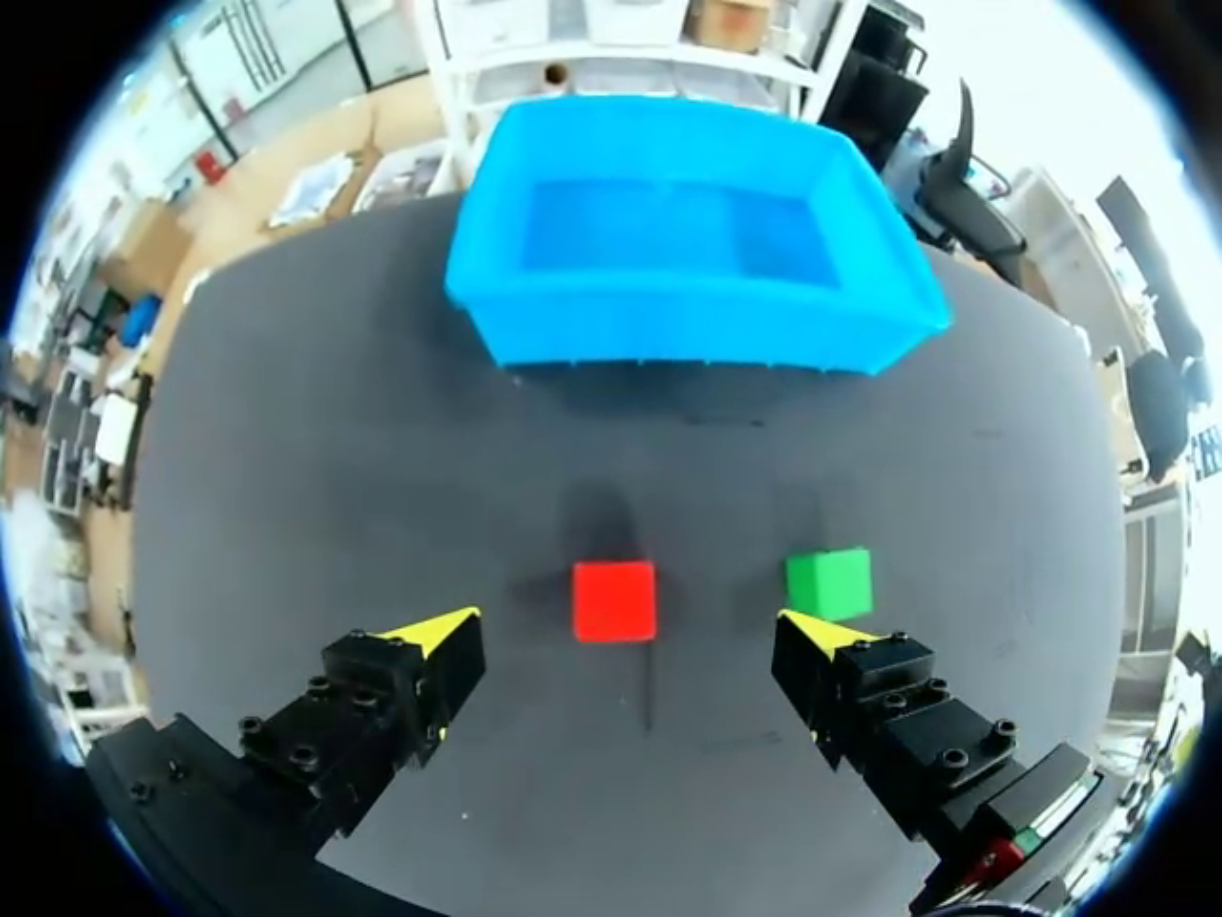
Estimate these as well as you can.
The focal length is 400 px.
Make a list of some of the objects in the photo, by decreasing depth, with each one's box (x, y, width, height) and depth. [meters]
blue plastic bin: [447, 96, 504, 278], 0.219 m
green cube: [785, 548, 88, 75], 0.152 m
red cube: [573, 560, 84, 82], 0.146 m

